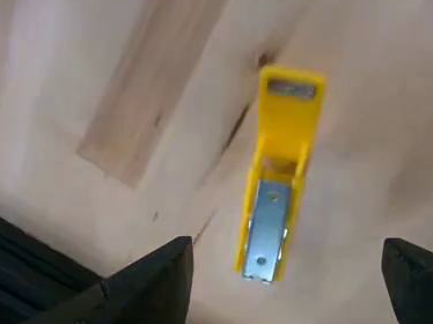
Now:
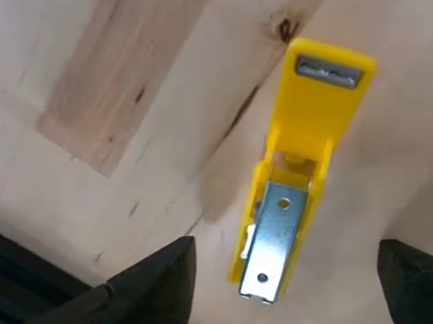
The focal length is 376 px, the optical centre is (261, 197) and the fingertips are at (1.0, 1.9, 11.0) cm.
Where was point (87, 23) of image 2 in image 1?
[117, 63]
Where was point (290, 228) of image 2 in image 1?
[280, 216]
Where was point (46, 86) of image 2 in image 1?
[86, 118]
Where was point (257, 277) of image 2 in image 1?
[257, 260]
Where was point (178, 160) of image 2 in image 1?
[189, 170]
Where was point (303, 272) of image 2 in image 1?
[300, 257]
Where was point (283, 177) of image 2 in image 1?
[271, 177]
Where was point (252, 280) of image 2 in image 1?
[253, 264]
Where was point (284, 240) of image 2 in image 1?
[276, 226]
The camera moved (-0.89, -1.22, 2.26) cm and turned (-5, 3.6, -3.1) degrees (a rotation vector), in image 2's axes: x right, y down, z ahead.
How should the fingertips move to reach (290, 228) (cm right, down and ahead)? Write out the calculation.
Match in image 1: (280, 216)
Lens distortion: small
Without the rotation = (280, 216) rotated by (5, -3.6, 3.1) degrees = (256, 184)
Shift in y = 184 − 228 = -44 px
Pixels from centre = 184 − 197 = -13 px
Depth = (focal length × move down − pixels from centre × move ahead) / shift = (376 × (-1.22) − (-13) × 2.26) / (-44) = (-458.72 − (-29.38)) / (-44) = -429.34 / (-44) = 9.8 cm
Right of the camera = (x − centre x) × depth / focal length = (290 − 261) × 9.8 / 376 = 0.8 cm
Down from the camera = (y − centre y) × depth / focal length = (228 − 197) × 9.8 / 376 = 0.8 cm
Offset = (right, down, depth) − fingertips = (0.8, 0.8, 9.8) − (1.0, 1.9, 11.0) = (-0.2, -1.1, -1.2) cm
Would closing now pinch that exact spot? maybe
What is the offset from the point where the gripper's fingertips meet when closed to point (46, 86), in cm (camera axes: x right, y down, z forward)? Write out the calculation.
Match in image 1: (86, 118)
Lens distortion: small
Without the rotation = (86, 118) rotated by (5, -3.6, 3.1) degrees = (57, 69)
Shift in y = 69 − 86 = -17 px
Pixels from centre = 69 − 197 = -128 px
Depth = (focal length × move down − pixels from centre × move ahead) / shift = (376 × (-1.22) − (-128) × 2.26) / (-17) = (-458.72 − (-289.28)) / (-17) = -169.44 / (-17) = 10.0 cm
Right of the camera = (x − centre x) × depth / focal length = (46 − 261) × 10.0 / 376 = -5.7 cm
Down from the camera = (y − centre y) × depth / focal length = (86 − 197) × 10.0 / 376 = -3.0 cm
Offset = (right, down, depth) − fingertips = (-5.7, -3.0, 10.0) − (1.0, 1.9, 11.0) = (-6.7, -4.9, -1.0) cm
Would closing now pinch that exact spot? no
